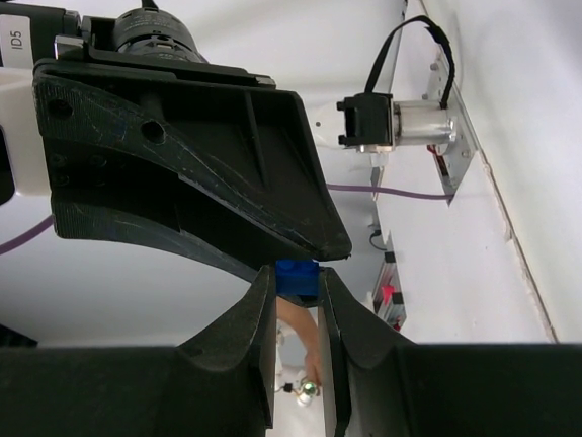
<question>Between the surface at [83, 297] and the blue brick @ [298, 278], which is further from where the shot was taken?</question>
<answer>surface at [83, 297]</answer>
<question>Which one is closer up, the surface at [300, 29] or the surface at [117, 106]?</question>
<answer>surface at [117, 106]</answer>
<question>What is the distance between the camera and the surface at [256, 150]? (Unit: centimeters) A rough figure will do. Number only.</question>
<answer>16</answer>
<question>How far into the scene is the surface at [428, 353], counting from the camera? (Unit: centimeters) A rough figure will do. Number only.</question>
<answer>3</answer>
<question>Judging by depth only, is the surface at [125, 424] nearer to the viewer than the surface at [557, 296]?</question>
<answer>yes</answer>
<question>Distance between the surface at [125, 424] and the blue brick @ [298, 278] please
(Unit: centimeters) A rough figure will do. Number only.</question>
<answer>11</answer>
